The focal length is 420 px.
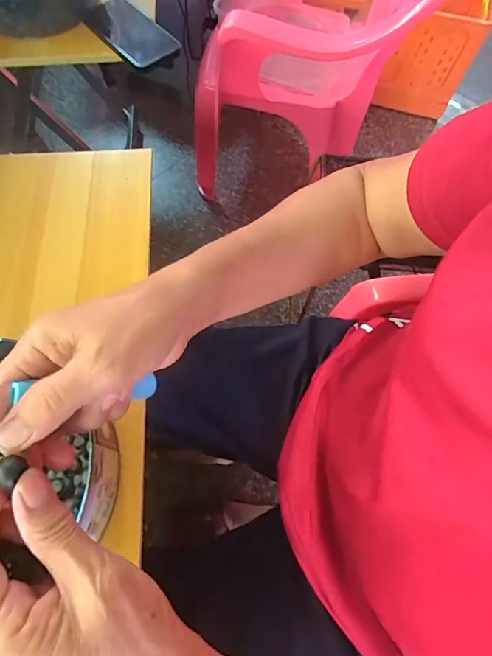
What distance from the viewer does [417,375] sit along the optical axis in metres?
0.253

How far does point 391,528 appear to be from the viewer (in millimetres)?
275

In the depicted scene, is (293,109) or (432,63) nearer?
(293,109)

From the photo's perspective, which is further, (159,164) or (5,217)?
(159,164)

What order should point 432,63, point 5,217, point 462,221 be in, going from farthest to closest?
1. point 432,63
2. point 5,217
3. point 462,221

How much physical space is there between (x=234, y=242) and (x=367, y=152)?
3.575ft

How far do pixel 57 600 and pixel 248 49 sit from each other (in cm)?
78.5

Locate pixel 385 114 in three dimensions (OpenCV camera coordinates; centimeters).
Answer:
(40.6, -63.1, 119.7)

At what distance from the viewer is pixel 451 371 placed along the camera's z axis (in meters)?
0.228

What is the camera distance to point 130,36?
1.928 feet

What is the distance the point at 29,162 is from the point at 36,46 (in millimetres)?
241

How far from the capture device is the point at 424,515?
24.8cm

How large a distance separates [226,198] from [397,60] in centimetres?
55.0

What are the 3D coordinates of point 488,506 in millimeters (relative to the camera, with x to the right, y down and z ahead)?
(108, 79, 213)

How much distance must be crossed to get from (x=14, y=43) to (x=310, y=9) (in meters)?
0.710

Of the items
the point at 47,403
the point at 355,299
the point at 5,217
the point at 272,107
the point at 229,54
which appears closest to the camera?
the point at 47,403

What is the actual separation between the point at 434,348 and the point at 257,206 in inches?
36.59

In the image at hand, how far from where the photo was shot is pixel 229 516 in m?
0.798

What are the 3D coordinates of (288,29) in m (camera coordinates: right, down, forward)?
(0.070, -0.497, 0.643)

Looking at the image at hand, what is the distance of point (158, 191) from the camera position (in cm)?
110.3

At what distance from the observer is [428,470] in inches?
9.75

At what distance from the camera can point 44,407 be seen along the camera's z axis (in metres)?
0.201

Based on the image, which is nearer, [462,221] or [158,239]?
[462,221]
